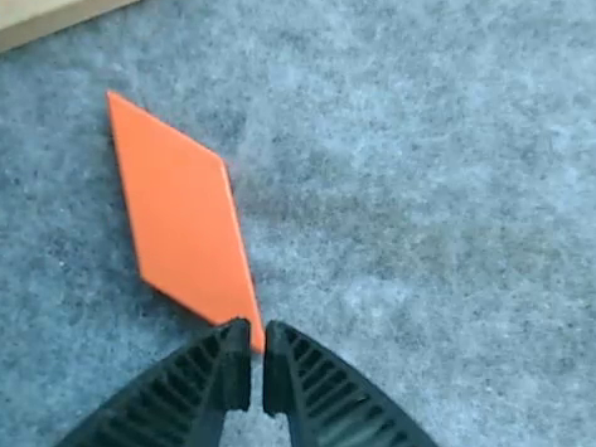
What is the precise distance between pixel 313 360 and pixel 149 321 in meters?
0.048

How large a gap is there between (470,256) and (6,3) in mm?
137

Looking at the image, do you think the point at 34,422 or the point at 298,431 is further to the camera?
the point at 34,422

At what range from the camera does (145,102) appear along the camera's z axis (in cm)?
15.0

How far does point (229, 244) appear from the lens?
13.4 cm

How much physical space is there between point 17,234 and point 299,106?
0.079 metres

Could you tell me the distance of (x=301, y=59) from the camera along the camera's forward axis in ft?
0.517

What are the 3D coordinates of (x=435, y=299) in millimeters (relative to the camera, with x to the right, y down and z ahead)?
(36, 20, 148)

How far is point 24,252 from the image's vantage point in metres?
0.139

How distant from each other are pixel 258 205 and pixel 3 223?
0.063 meters

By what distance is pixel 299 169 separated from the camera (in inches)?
5.92

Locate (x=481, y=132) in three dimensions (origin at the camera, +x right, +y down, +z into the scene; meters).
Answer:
(0.051, -0.025, 0.159)

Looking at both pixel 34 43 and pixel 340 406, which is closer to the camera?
pixel 340 406

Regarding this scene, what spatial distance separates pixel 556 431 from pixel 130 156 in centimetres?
12.5

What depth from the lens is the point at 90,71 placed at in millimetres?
150

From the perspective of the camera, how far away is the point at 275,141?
0.151 metres

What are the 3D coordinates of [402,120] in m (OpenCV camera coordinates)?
(0.029, -0.028, 0.157)

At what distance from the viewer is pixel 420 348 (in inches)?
5.72

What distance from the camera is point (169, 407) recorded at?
0.093 m

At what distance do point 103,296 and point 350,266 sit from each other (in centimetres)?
6.2

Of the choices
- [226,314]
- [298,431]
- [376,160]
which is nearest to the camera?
[298,431]

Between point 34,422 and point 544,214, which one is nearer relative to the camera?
point 34,422

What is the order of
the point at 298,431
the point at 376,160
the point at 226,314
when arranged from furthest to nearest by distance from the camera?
the point at 376,160
the point at 226,314
the point at 298,431
